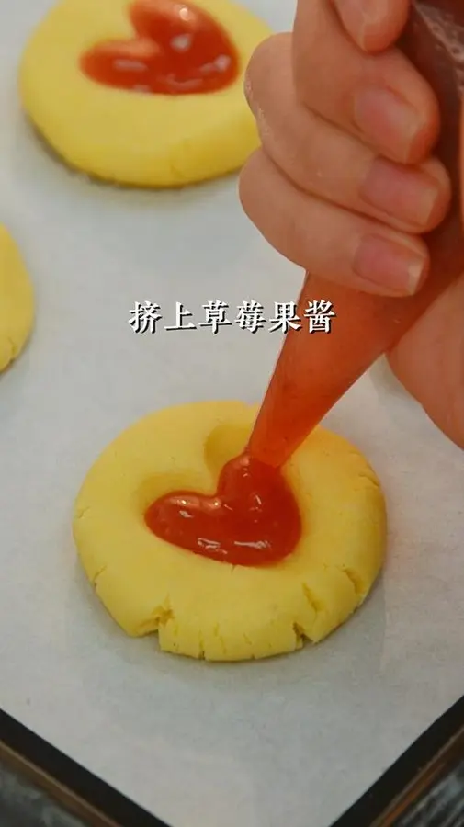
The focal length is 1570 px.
How far does the yellow cookie dough seen at x=217, y=586 sit from the heart-shaped jam seen at x=233, y=515? Give it in cm.

1.3 centimeters

I'm wondering how far the surface at x=125, y=413 is from the surface at x=112, y=302. Give it in cm.

2.9 centimeters

Say the depth of the yellow cookie dough seen at x=217, y=586. Give it in cm.

26.6 centimeters

For this image, determine the depth of the heart-shaped jam seen at x=233, y=515. Give it in cm.

27.1 centimeters

Where along the depth axis is the surface at x=44, y=436, counting from the camera? Give it in cm.

30.0 centimeters

Tell me how much more distant the surface at x=125, y=413 is than the surface at x=100, y=707. Give it in cm.

4.2 centimeters

Tell me the distance from the viewpoint to the surface at x=112, y=302. Give it in cm.

32.3 centimeters

